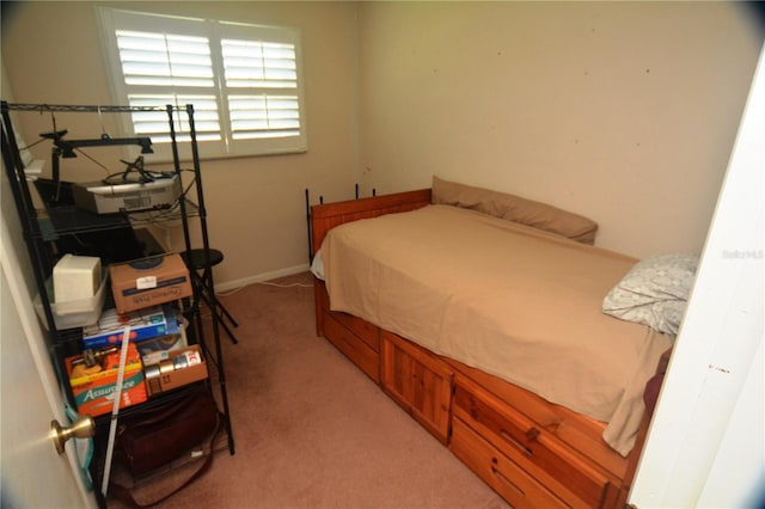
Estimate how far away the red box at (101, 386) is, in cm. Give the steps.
Edges: (69, 384), (143, 366)
Real size ≈ 27.4 cm
Size in pixels = √((143 - 69)² + (384 - 366)²) = 76 px
Focal length ≈ 390 px
Distance = focal length × real size / size in pixels = 390 × 27.4 / 76 = 140.6 cm
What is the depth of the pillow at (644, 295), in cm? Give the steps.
Edges: (686, 253), (659, 333)
Real size ≈ 28.2 cm
Size in pixels = √((686 - 659)² + (333 - 253)²) = 84 px
Distance = focal length × real size / size in pixels = 390 × 28.2 / 84 = 130.9 cm
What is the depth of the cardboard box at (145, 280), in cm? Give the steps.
Edges: (111, 290), (189, 273)
Real size ≈ 29.6 cm
Size in pixels = √((189 - 111)² + (290 - 273)²) = 80 px
Distance = focal length × real size / size in pixels = 390 × 29.6 / 80 = 144.3 cm
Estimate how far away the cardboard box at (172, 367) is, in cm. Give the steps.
Edges: (144, 379), (205, 360)
Real size ≈ 25.2 cm
Size in pixels = √((205 - 144)² + (379 - 360)²) = 64 px
Distance = focal length × real size / size in pixels = 390 × 25.2 / 64 = 153.6 cm
